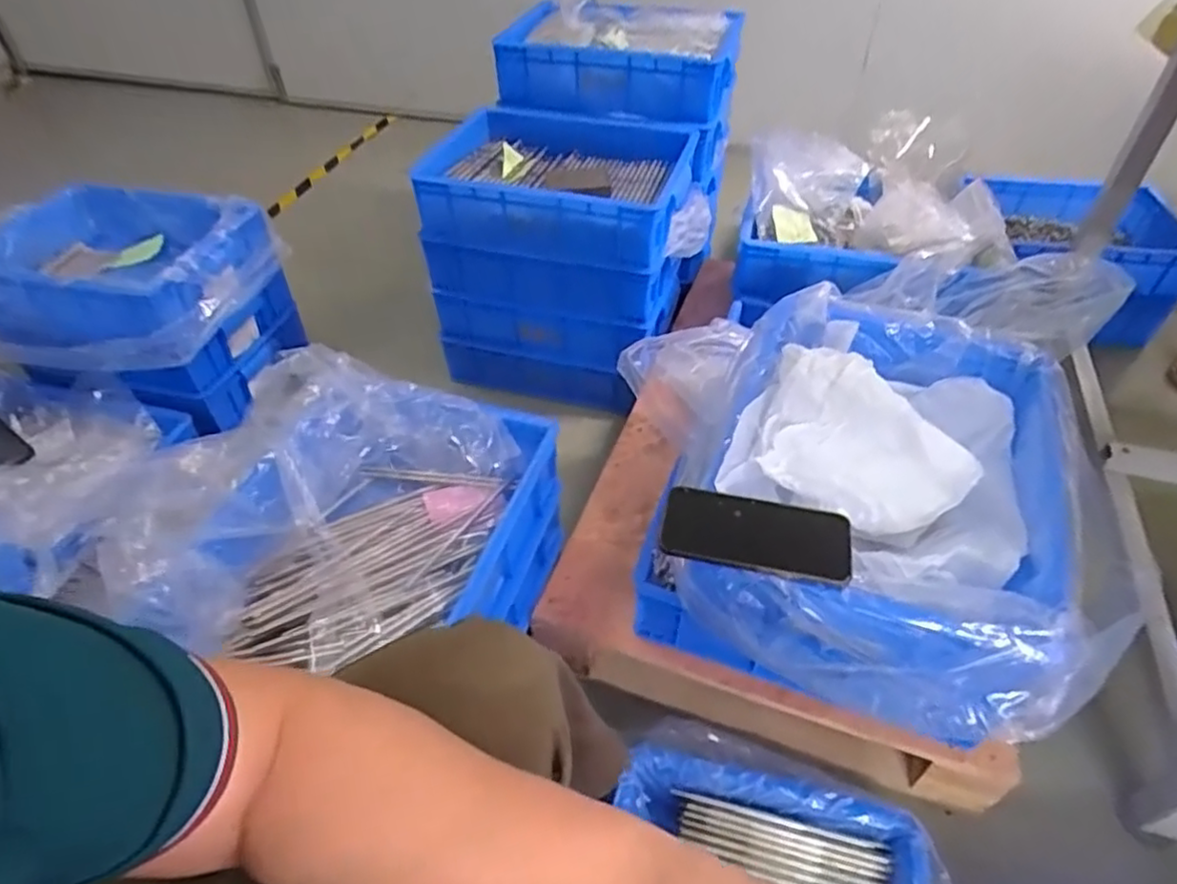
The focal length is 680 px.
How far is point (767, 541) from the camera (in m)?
0.596
